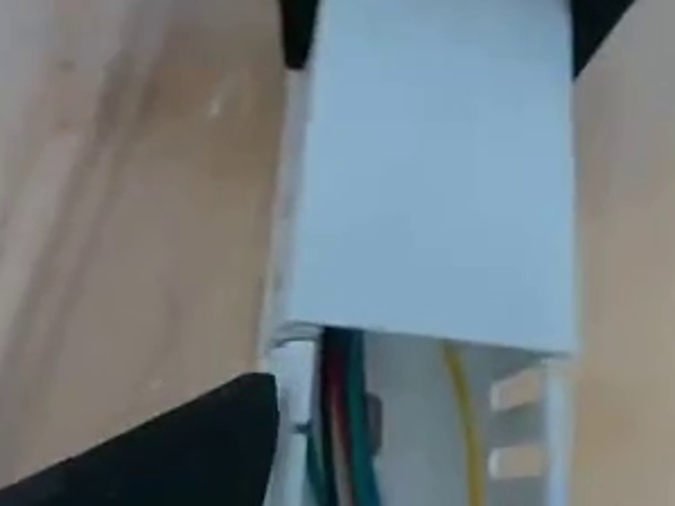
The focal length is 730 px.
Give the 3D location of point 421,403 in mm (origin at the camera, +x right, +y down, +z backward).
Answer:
(21, 37, -176)

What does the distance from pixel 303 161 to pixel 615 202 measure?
0.11m

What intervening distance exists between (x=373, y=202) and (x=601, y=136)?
4.35 inches

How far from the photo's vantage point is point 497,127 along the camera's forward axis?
14.2 cm

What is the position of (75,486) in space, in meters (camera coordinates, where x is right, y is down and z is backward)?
(-0.025, 0.022, -0.073)

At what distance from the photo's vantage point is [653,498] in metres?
0.18

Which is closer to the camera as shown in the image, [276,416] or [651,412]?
[276,416]

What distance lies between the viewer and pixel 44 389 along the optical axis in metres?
0.17

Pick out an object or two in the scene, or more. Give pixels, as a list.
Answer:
- cables (353, 491)

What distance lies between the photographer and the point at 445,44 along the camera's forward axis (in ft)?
0.47

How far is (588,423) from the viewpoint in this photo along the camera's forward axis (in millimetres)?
184

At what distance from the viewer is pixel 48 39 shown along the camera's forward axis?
0.20 meters

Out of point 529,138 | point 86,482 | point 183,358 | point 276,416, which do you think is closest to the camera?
point 86,482

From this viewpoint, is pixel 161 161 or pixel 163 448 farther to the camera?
pixel 161 161

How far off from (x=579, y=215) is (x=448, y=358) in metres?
0.06

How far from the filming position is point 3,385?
0.17 meters

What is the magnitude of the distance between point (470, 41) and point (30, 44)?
113 millimetres

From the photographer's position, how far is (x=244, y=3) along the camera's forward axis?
20.9 centimetres
